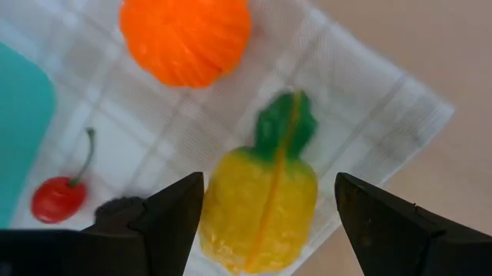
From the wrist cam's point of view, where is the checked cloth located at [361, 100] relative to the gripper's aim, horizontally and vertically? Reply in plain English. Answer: The alignment correction needed for the checked cloth in the gripper's frame is 41mm right and 34mm up.
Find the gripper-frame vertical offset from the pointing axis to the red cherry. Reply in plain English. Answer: From the hand camera's perspective, the red cherry is offset from the gripper centerline by 18mm down.
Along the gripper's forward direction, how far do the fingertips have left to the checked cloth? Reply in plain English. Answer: Along where the gripper points, the separation between its tips and the checked cloth is 16mm.
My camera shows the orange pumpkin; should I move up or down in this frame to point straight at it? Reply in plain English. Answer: To aim directly at the orange pumpkin, the end effector must shift, in its own camera frame, up.
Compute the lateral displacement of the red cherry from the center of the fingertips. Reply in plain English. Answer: In the left-right direction, the red cherry is displaced from the claw by 113mm left.
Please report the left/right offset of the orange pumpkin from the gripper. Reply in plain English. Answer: Seen from the wrist camera, the orange pumpkin is offset from the fingertips by 32mm left.
